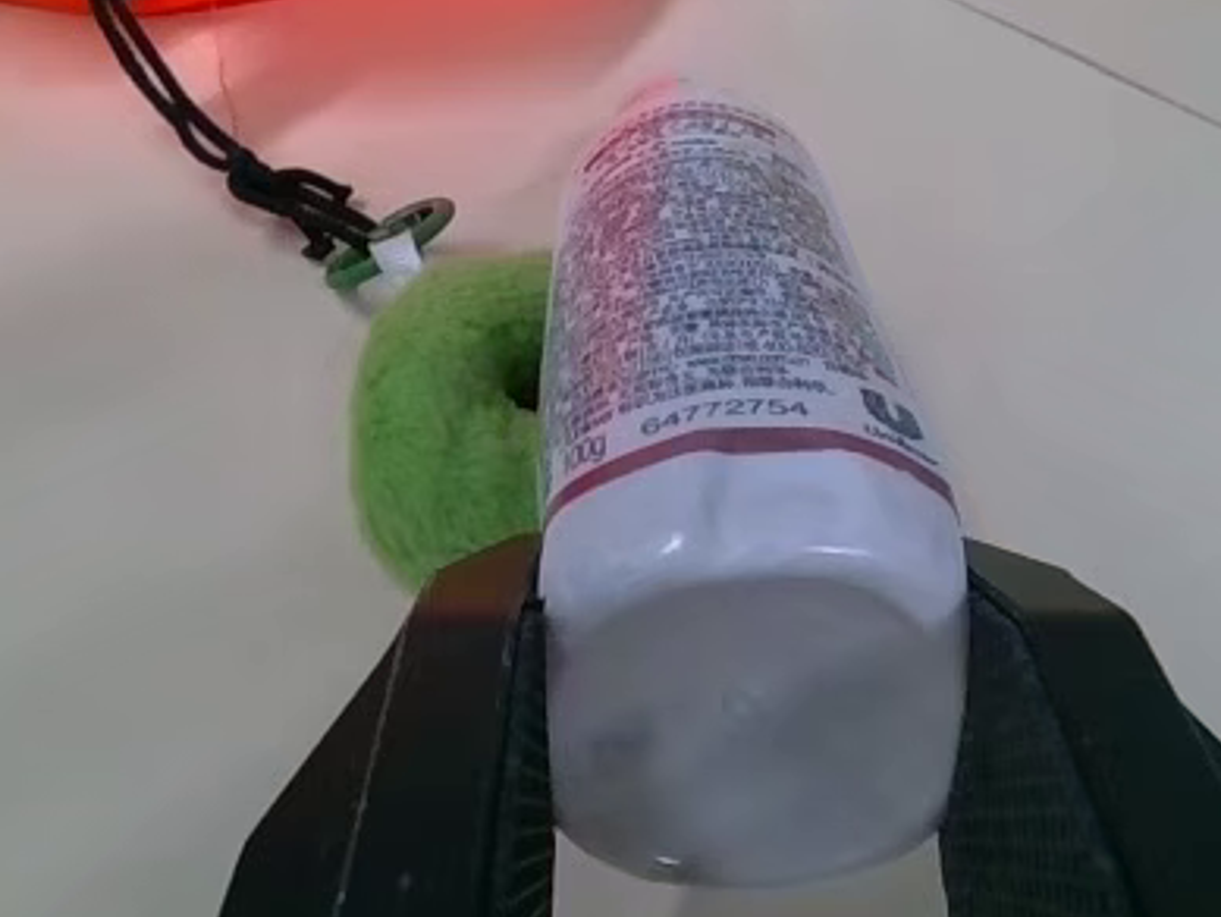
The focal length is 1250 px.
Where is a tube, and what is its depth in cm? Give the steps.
Location: (717, 368)
Edges: (544, 489), (952, 489)
Span in pixels = 952 - 544 = 408 px
Real span ~ 2.8 cm
Depth = focal length * real span / span in pixels = 1250 * 2.8 / 408 = 8.6 cm
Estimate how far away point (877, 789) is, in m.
0.084
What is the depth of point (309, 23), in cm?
23.6
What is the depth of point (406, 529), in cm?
14.5
